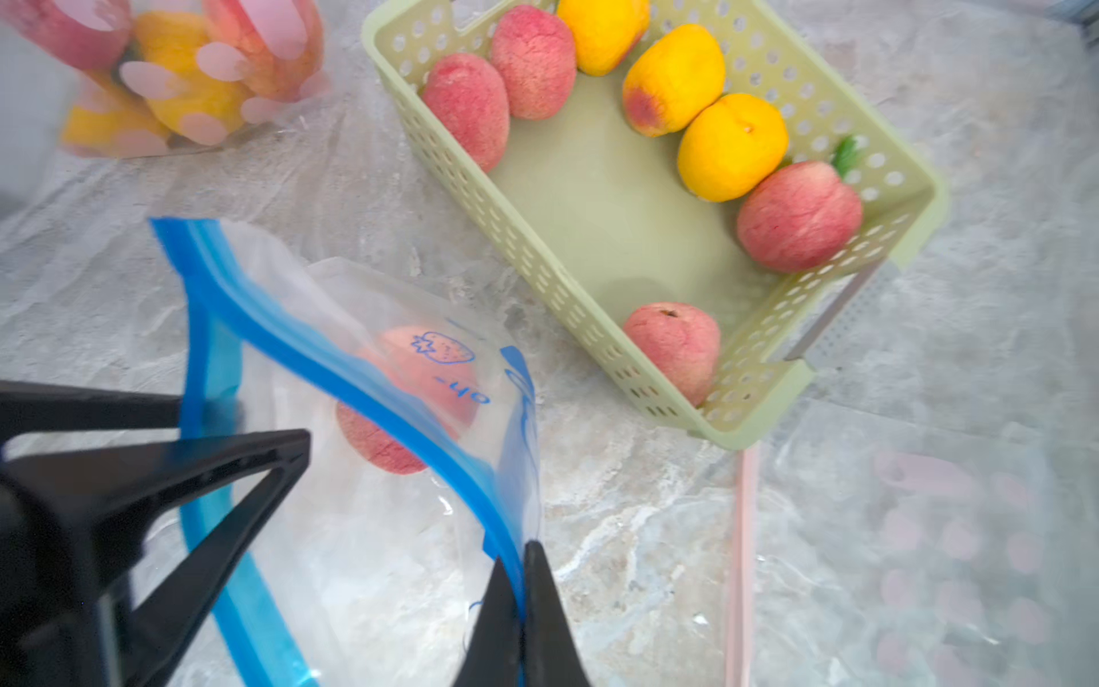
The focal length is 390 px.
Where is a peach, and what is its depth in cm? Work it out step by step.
Location: (799, 218)
Edges: (763, 181), (832, 255)
Size in pixels = sqrt((832 - 763)**2 + (255 - 181)**2) = 101 px
Real size ~ 6.5 cm
Distance from the camera = focal length * real size / size in pixels = 390 * 6.5 / 101 = 25.1 cm
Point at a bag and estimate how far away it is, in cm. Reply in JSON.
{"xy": [368, 540], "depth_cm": 24.3}
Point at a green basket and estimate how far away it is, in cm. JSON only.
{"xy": [589, 213], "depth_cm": 30.3}
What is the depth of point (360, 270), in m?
0.276
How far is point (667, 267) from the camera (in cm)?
30.1
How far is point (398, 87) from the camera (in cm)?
21.8
